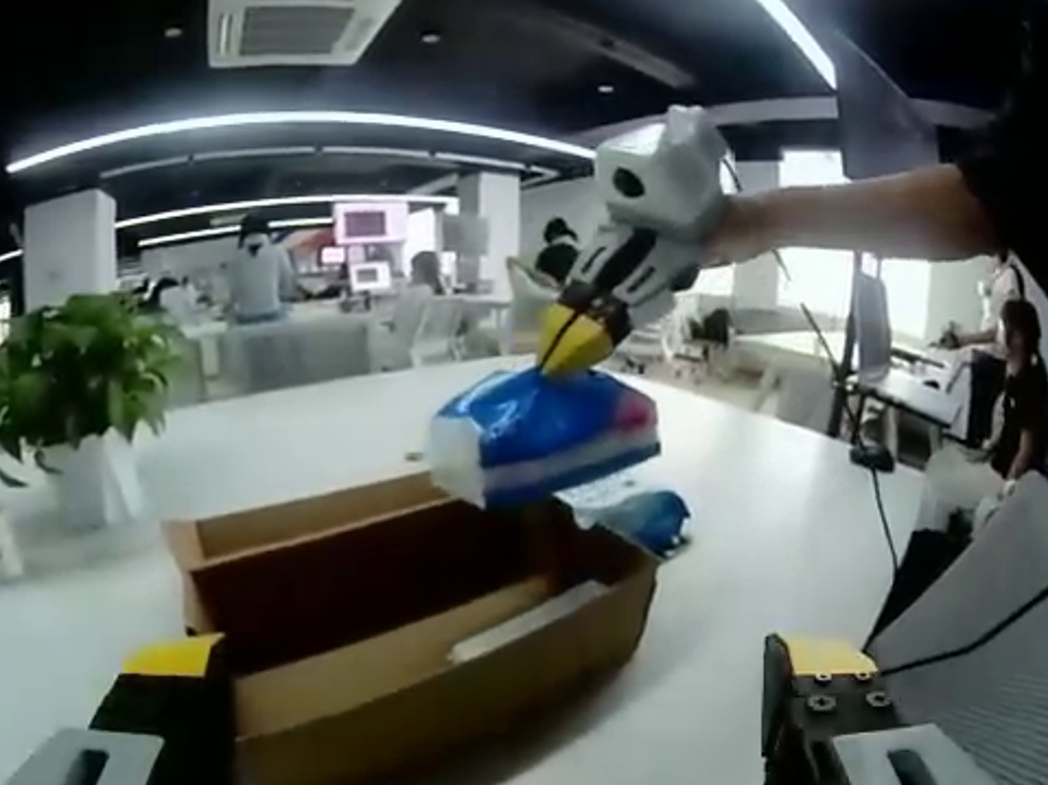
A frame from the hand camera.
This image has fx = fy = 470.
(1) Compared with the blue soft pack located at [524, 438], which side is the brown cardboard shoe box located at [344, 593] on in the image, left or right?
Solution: left
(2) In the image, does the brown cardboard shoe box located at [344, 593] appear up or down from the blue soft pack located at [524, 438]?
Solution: down
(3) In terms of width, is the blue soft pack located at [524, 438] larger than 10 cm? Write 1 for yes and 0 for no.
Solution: 0
